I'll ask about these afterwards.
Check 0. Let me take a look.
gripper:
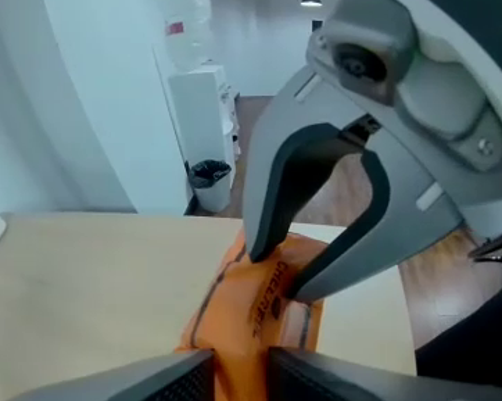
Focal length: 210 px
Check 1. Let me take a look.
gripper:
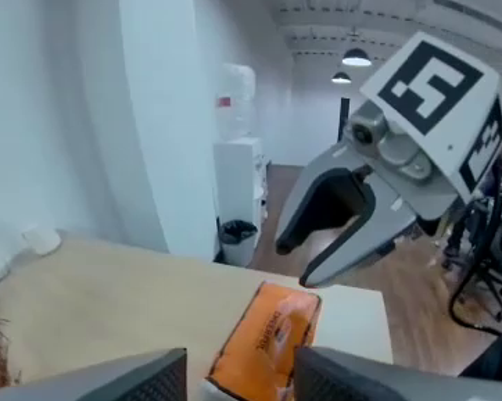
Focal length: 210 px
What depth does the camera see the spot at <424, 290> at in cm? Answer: 110.8
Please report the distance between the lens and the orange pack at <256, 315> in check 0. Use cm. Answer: 9.9
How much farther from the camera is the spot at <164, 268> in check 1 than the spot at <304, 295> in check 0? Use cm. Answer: 26.8
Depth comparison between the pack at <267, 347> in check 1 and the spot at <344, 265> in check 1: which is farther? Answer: pack at <267, 347> in check 1
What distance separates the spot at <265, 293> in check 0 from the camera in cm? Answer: 11.0
